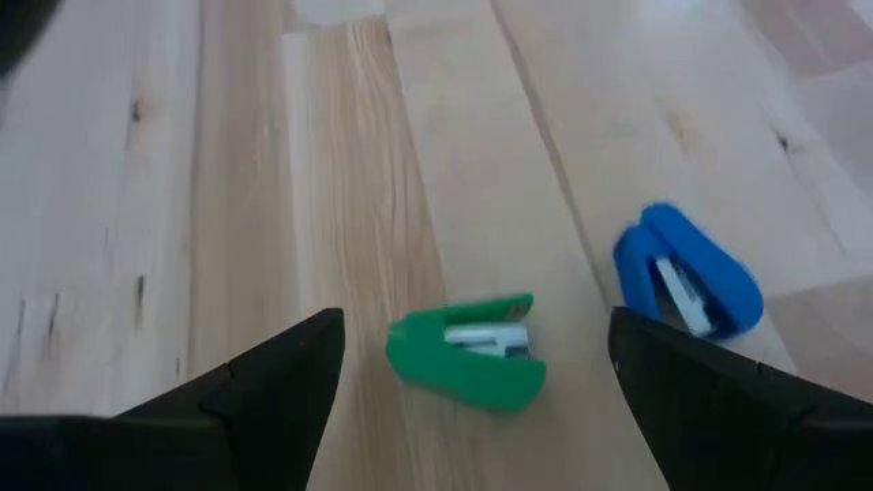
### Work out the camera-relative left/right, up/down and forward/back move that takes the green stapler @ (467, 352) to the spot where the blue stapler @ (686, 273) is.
Right by 57mm; up by 19mm; forward by 6mm

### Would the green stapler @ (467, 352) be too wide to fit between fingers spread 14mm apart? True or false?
True

